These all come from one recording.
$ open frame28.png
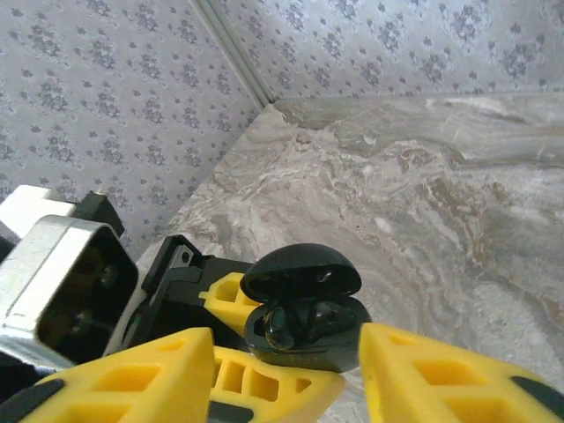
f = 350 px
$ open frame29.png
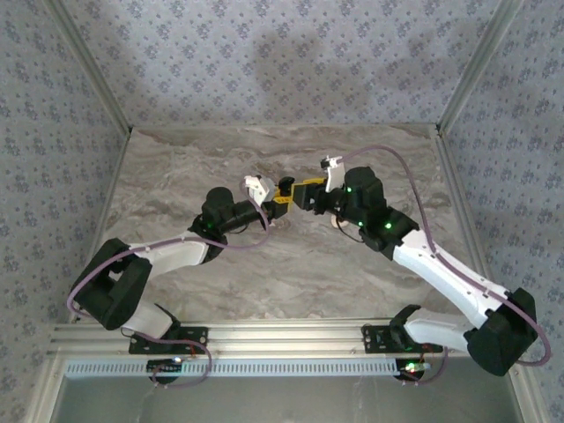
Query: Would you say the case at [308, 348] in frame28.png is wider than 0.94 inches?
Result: Yep
